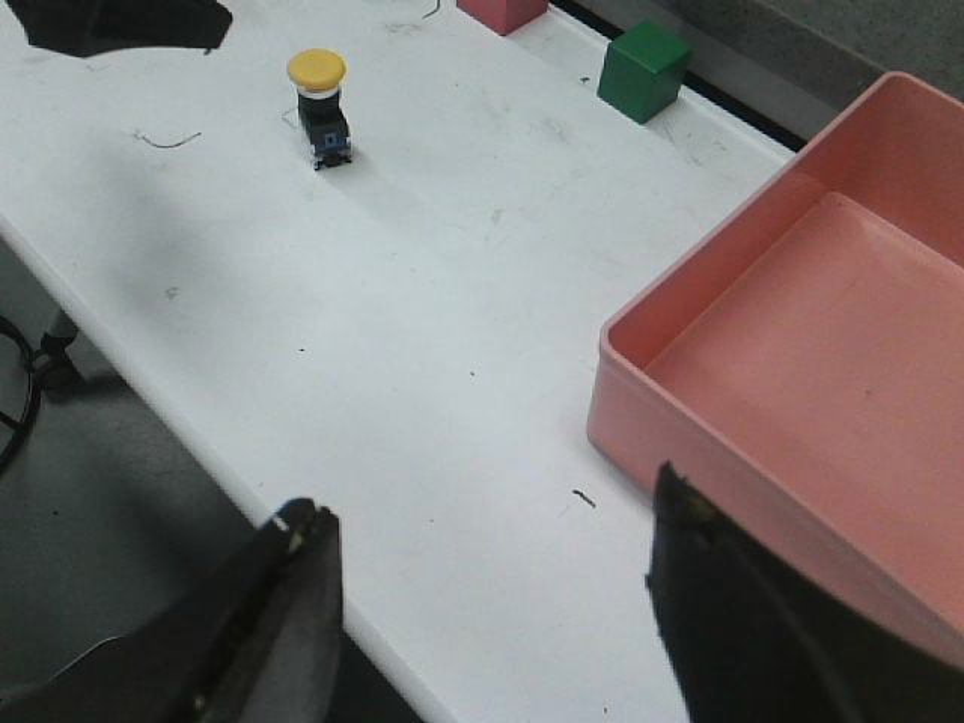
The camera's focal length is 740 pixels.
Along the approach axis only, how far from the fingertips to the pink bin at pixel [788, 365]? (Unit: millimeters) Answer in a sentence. The pink bin at pixel [788, 365] lies ahead of the gripper tips, along the gripper axis, by 343mm.
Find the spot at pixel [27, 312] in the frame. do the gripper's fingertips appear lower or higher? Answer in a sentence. The gripper's fingertips are lower in the frame.
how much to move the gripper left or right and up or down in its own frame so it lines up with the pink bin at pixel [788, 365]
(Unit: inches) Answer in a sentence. The sideways and vertical offset from the gripper's axis to the pink bin at pixel [788, 365] is 7.6in to the right and 4.3in down.
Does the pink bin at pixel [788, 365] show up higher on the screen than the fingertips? Yes.
